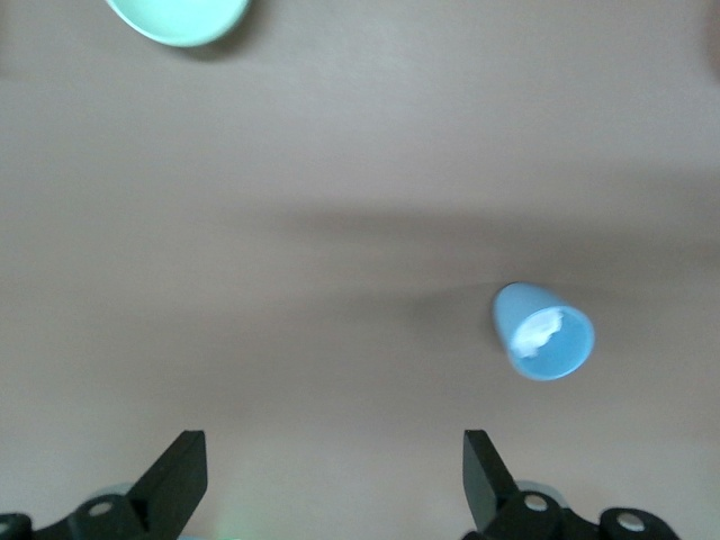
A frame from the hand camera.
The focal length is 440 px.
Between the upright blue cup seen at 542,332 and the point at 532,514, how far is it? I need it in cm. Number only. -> 43.1
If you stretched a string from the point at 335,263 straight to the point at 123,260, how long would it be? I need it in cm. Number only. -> 24.5
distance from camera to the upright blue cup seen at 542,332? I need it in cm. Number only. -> 49.6
